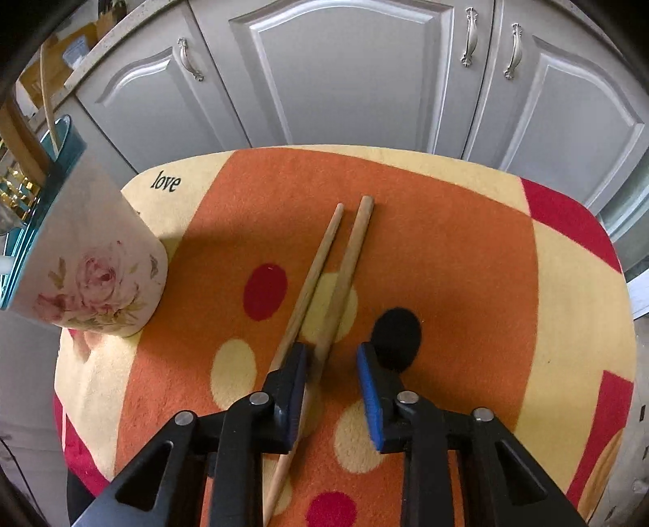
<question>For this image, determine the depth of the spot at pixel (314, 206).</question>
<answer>0.163 meters</answer>
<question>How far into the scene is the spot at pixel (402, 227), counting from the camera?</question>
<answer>0.148 meters</answer>
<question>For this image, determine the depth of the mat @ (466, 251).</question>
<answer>0.136 meters</answer>
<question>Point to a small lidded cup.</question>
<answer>Not in view</answer>
